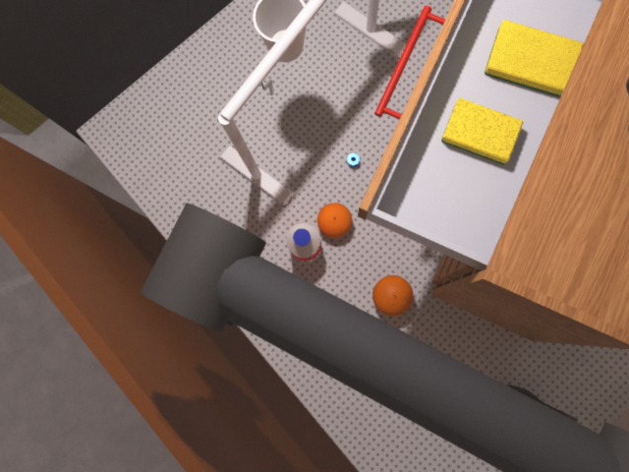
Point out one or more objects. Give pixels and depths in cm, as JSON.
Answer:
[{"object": "sponge", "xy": [482, 131], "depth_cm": 85.1}, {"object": "bottle", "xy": [304, 242], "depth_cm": 108.7}]

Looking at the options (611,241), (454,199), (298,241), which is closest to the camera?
(611,241)

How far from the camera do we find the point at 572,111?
791 millimetres

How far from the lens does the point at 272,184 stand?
1.227 m

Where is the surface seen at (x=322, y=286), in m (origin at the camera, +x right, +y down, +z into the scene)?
(0.016, 0.096, 1.208)

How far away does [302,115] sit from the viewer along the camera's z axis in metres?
1.256

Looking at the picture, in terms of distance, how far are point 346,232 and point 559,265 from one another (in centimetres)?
48.1

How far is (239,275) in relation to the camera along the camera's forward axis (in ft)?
2.222

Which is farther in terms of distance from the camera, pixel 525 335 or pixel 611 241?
pixel 525 335

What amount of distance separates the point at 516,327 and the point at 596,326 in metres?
0.341

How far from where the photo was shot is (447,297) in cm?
111.6

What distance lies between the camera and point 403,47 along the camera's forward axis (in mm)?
1254

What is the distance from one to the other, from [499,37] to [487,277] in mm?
335

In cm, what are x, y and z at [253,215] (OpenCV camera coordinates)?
(-11.8, -3.9, 123.2)

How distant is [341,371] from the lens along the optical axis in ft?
2.160

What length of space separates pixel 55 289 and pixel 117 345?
0.109 meters

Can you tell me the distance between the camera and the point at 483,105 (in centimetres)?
88.0
